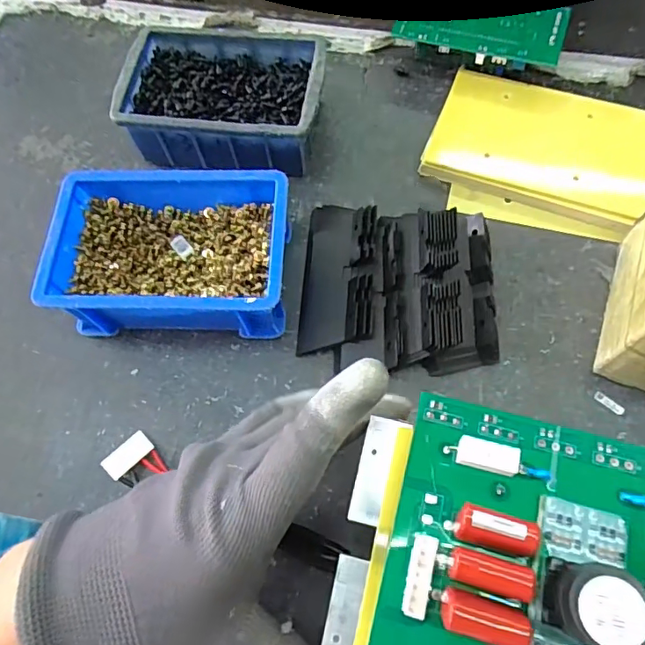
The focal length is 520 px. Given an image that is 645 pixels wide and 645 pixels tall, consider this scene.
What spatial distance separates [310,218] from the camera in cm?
38.3

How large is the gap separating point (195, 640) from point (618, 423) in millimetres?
267

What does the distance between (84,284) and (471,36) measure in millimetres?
343

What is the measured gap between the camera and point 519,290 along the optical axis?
14.04 inches

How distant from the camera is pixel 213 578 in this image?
18.7 cm

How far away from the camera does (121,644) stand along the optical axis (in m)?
0.19

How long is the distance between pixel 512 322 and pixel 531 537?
191 millimetres

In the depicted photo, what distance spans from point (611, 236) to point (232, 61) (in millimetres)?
316

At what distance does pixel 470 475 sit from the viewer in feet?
0.69

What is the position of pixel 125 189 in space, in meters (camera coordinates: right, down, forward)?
(-0.136, -0.092, 0.355)

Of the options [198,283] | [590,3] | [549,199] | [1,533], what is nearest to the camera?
[1,533]

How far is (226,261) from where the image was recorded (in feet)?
1.11

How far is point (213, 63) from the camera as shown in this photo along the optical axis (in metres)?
0.41

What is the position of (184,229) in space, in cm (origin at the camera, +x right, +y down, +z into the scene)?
(-9.5, -6.4, 35.9)

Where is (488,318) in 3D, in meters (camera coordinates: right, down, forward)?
(0.107, -0.003, 0.335)

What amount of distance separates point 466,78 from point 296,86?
14.2cm

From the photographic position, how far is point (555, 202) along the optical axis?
14.82 inches

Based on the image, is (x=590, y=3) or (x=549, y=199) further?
(x=590, y=3)

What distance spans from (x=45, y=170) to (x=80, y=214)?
0.11 metres

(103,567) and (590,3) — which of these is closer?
(103,567)

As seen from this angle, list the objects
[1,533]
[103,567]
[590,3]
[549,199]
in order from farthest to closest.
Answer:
[590,3] → [549,199] → [1,533] → [103,567]

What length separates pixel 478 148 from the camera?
1.282ft

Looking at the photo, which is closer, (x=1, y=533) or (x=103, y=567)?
(x=103, y=567)
